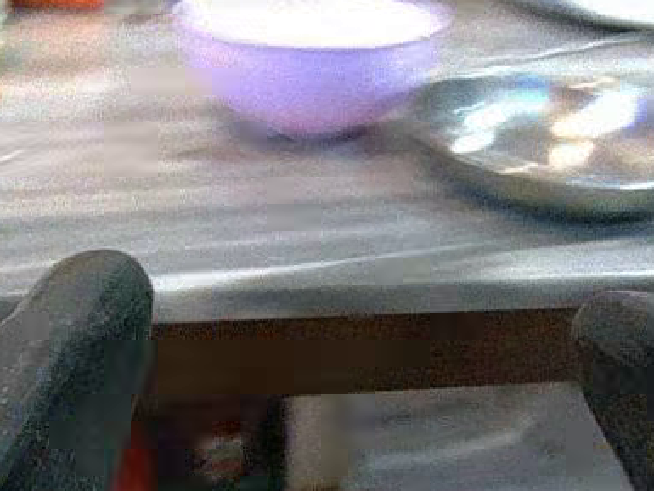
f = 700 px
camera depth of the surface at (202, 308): 252 mm
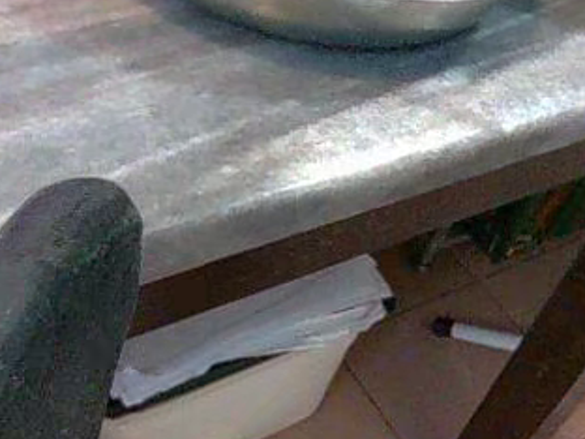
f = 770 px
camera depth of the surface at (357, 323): 790 mm
